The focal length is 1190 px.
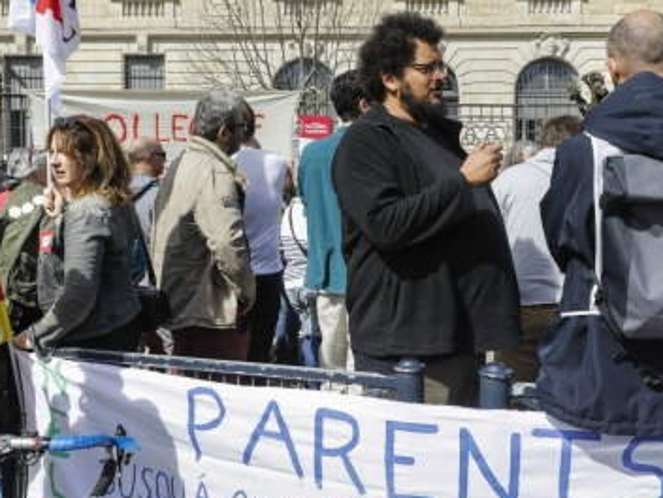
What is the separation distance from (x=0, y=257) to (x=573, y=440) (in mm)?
3072

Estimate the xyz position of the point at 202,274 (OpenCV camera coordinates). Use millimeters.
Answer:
(-630, 125, 5795)

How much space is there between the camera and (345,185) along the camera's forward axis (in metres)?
4.00

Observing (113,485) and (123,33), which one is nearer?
(113,485)

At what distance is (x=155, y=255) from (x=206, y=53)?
26.8 m

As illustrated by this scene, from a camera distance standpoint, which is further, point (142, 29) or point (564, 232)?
point (142, 29)

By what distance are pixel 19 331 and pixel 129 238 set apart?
74cm

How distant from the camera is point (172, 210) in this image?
5.82 metres

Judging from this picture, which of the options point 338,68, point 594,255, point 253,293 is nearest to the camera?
point 594,255

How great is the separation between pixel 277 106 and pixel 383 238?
9723mm

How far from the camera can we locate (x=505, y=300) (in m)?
4.07

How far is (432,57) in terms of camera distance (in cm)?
423

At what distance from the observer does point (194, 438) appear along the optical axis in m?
4.01

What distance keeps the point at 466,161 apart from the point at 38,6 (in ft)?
8.20

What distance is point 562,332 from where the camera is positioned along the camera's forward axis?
335 centimetres

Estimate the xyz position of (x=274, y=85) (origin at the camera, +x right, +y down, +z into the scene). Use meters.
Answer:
(-1.55, -4.40, 32.24)

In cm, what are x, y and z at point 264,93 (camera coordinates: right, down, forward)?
(-75, -174, 1337)

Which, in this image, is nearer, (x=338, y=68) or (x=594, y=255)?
(x=594, y=255)

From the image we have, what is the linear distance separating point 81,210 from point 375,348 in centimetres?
132

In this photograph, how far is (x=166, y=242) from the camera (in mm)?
5819

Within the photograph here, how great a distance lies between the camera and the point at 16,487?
12.9ft

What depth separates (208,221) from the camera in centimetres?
570

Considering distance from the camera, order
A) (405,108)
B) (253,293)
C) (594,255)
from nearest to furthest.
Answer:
(594,255), (405,108), (253,293)
